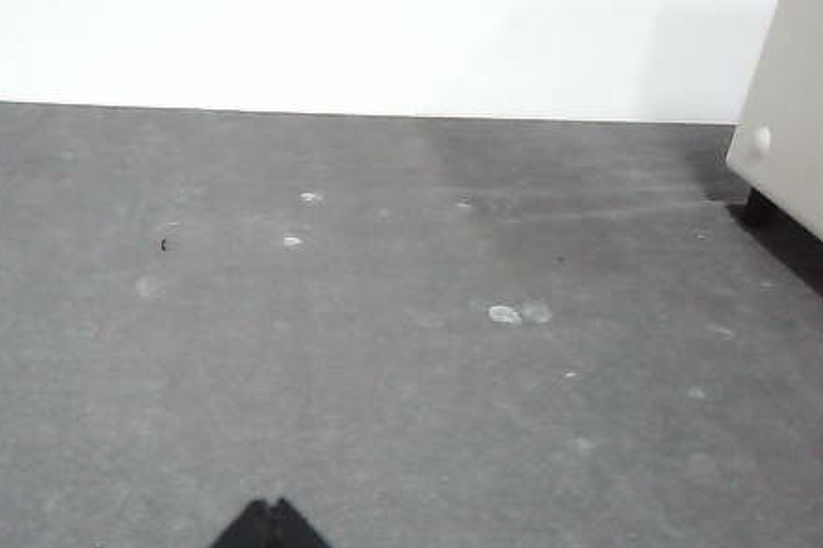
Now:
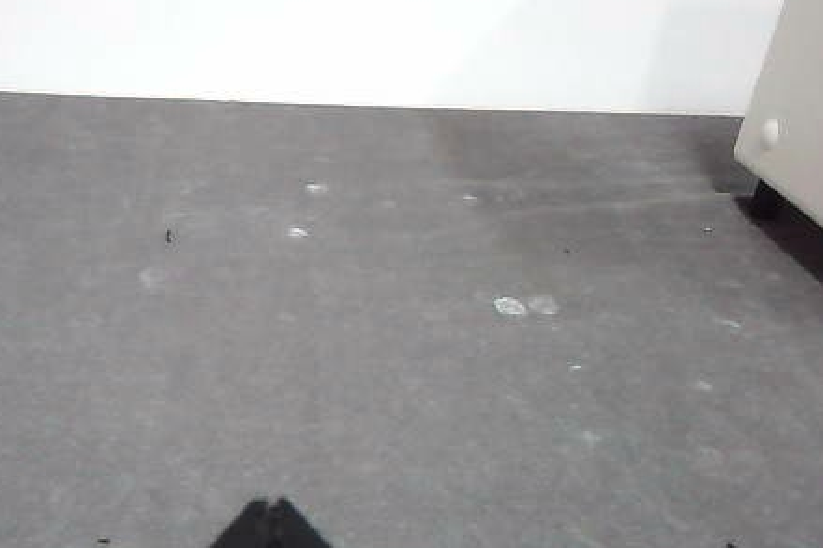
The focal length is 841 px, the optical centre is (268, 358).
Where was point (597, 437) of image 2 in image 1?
[591, 445]
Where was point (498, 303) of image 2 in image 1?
[493, 311]
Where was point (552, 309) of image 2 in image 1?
[546, 316]
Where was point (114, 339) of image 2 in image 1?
[109, 347]
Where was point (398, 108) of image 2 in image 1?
[393, 117]
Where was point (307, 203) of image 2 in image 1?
[303, 211]
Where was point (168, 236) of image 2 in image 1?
[163, 245]
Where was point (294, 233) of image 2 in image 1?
[290, 241]
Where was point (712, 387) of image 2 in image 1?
[705, 395]
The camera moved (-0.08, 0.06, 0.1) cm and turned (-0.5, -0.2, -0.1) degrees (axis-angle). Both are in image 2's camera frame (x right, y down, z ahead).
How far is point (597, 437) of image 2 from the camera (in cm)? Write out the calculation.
Same point in image 1: (591, 445)
Lens distortion: small
Corrected for the turn = (591, 445) rotated by (0.5, 0.2, 0.1) degrees = (594, 438)
Disparity in x = 594 - 597 = -3 px, too small to triangulate
Depth by eye ≈ 34.4 cm
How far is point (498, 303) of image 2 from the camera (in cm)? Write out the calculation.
Same point in image 1: (493, 311)
Lens distortion: small
Corrected for the turn = (493, 311) rotated by (0.5, 0.2, 0.1) degrees = (496, 304)
Disparity in x = 496 - 498 = -2 px, too small to triangulate
Depth by eye ≈ 43.4 cm
